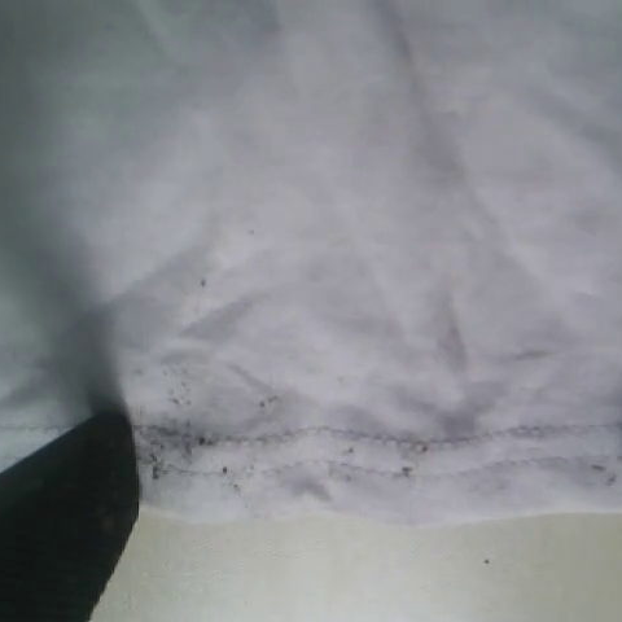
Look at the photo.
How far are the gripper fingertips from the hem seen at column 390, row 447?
4 mm

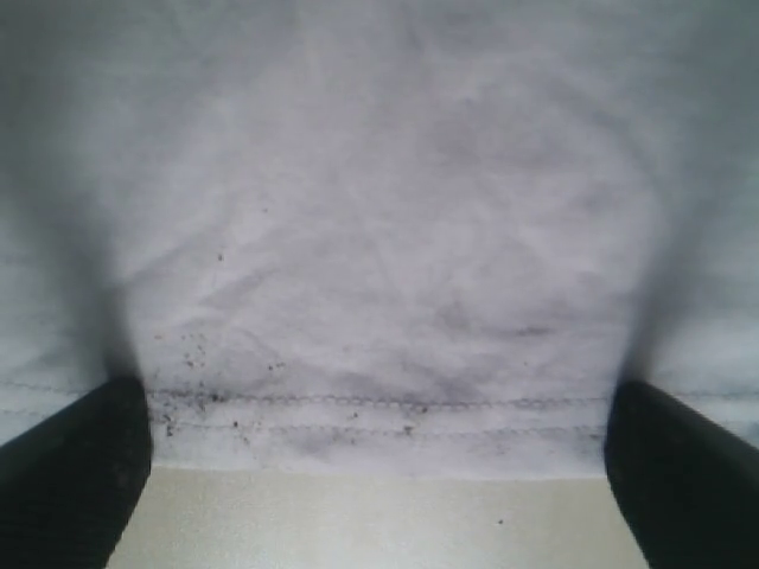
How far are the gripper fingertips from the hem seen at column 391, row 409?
5 mm

